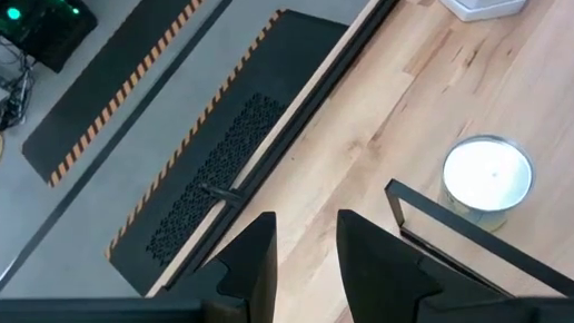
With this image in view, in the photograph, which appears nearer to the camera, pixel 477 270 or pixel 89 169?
pixel 477 270

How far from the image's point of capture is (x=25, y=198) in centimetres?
204.8

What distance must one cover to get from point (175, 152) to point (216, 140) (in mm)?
918

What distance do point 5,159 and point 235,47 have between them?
171.6 cm

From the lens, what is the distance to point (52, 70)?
7.982 feet

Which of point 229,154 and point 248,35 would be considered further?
point 248,35

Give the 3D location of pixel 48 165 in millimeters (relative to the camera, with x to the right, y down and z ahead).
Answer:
(-1429, 23, 2081)

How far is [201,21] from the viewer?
210.4 cm

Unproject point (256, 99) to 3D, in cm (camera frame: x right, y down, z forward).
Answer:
(-8.3, -16.4, 95.5)

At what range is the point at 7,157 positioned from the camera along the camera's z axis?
2266 mm

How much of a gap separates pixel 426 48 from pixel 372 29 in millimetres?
89

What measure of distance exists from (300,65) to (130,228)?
111.9cm

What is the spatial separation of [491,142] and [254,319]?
313 millimetres

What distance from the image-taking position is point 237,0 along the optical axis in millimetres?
2070

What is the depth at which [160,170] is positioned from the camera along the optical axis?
1.77m

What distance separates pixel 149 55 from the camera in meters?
2.14

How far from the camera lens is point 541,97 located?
0.41 m

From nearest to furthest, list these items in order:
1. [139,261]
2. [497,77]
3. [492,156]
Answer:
[492,156]
[497,77]
[139,261]

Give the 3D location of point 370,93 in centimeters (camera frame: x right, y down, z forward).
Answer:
(12.2, -10.1, 53.5)

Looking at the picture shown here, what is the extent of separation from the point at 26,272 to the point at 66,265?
282 mm

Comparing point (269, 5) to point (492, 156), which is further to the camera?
point (269, 5)

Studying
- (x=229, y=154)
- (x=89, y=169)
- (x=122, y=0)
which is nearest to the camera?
(x=229, y=154)

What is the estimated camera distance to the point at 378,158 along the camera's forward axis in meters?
0.49
